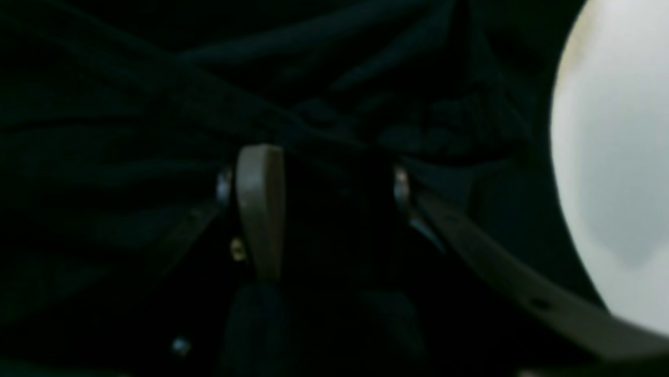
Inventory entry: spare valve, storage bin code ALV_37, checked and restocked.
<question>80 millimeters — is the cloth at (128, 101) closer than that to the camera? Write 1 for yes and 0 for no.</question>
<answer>0</answer>
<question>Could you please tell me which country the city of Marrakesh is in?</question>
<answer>Morocco</answer>
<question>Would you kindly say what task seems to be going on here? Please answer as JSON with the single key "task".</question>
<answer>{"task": "handling a piece of fabric"}</answer>
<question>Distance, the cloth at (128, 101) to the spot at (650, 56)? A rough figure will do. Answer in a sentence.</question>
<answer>My estimate is 217 millimeters.</answer>
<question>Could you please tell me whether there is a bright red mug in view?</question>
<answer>No, there isn't one.</answer>
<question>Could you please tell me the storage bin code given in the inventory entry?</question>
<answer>The storage bin code is ALV_37.</answer>
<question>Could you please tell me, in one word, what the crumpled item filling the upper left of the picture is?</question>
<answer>Cloth</answer>
